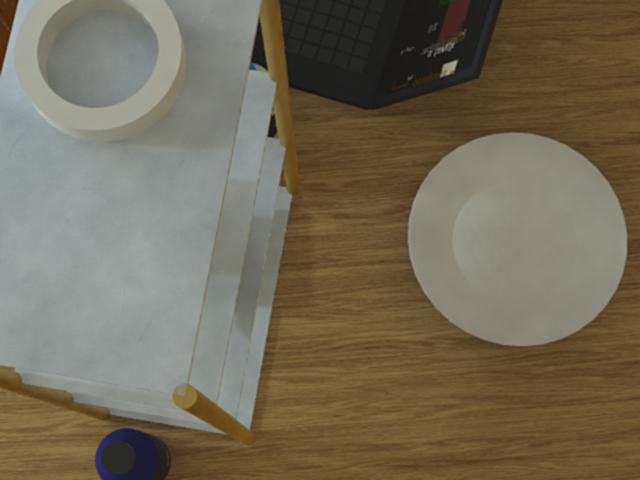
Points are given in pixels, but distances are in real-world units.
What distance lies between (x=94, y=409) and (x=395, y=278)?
0.349 m

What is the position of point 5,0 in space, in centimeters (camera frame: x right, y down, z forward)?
(-32.0, -24.4, 115.2)

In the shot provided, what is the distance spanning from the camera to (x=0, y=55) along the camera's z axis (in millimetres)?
1164

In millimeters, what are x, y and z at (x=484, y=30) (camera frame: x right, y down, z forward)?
(159, -203, 1095)

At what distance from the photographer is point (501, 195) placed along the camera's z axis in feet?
4.095

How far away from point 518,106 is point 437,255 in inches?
7.82

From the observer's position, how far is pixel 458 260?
1233 mm

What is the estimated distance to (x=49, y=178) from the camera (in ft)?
2.339

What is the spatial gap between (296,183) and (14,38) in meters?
0.513

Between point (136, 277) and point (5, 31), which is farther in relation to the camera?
point (5, 31)

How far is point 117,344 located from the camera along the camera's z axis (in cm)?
68.9

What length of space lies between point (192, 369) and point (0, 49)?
0.480m

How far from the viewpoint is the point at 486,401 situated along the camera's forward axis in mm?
1203

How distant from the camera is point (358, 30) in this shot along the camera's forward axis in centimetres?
128.4

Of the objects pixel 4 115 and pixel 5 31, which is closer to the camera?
pixel 4 115

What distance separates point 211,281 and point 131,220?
17.7cm

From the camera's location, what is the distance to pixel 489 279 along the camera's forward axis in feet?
4.028

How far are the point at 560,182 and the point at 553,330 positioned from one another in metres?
0.167

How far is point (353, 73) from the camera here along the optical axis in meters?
1.273

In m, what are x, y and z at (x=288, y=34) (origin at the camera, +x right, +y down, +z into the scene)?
(-0.036, -0.233, 1.284)

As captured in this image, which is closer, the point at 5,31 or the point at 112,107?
the point at 112,107
